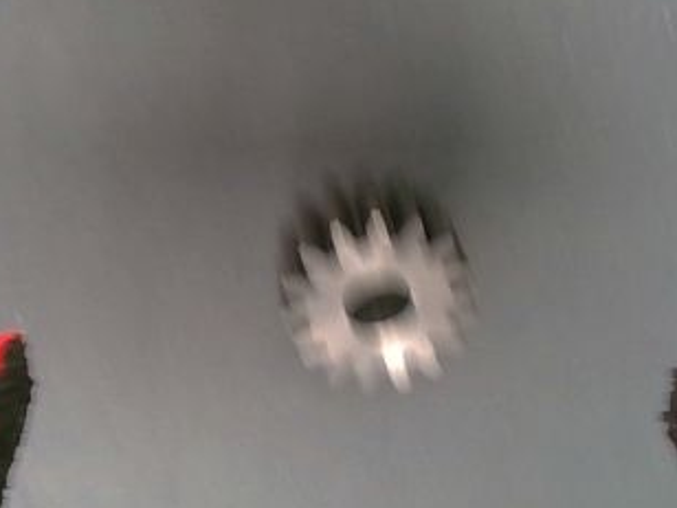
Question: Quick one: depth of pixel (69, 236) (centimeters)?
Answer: 20.2 centimeters.

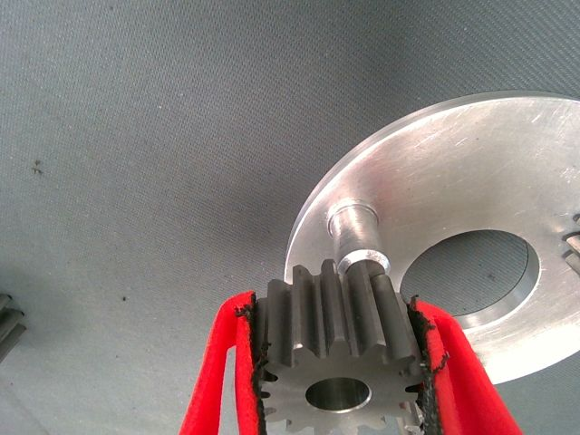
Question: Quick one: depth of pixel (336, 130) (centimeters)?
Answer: 10.8 centimeters.

